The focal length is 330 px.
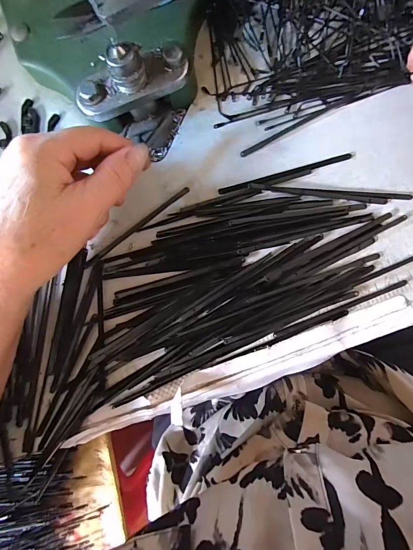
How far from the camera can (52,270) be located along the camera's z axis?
0.182 meters

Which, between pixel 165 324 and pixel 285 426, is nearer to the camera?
pixel 165 324

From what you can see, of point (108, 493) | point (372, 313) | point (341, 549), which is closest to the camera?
point (341, 549)

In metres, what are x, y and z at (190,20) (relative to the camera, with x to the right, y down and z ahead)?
(-0.012, -0.188, 0.240)

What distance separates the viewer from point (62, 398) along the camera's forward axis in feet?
0.784

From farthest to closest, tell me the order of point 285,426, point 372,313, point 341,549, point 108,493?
point 108,493 > point 285,426 > point 372,313 > point 341,549

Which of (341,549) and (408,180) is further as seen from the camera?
(408,180)

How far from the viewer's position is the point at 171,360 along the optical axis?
235 millimetres

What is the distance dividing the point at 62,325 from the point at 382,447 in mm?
238

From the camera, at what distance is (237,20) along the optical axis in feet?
0.816

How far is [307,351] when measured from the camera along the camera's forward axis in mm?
230

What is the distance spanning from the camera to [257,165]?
246 millimetres

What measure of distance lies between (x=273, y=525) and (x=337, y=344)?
0.116 meters

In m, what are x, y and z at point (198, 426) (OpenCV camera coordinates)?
(-0.009, 0.169, 0.363)

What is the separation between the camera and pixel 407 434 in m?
0.266

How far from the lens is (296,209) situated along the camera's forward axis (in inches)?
9.49

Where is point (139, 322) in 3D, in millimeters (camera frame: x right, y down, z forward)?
(-49, 35, 238)

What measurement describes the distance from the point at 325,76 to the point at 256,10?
7.2cm

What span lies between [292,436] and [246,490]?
0.241ft

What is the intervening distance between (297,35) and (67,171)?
19.7 centimetres

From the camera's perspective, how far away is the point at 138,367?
23.9cm

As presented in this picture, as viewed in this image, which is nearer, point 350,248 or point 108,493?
point 350,248

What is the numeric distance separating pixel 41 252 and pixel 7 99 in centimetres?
18.3
